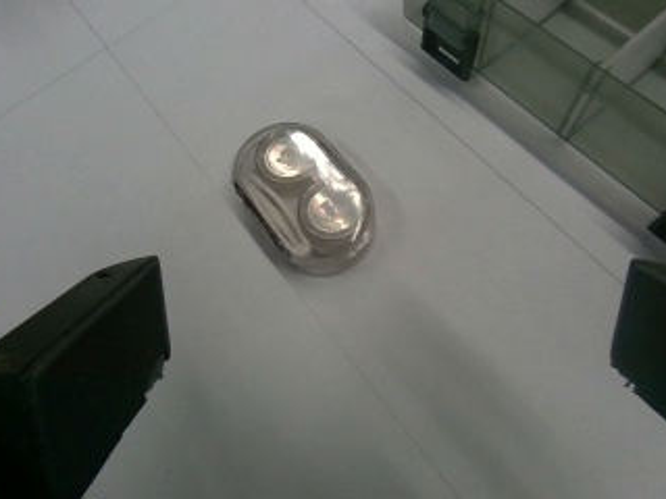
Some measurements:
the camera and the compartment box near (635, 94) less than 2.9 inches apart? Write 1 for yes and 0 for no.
0
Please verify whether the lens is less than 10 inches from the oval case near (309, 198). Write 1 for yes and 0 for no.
1
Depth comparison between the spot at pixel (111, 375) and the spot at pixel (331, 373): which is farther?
the spot at pixel (331, 373)
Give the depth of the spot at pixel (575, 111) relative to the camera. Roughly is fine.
6 inches
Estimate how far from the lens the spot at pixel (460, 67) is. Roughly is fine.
7 inches
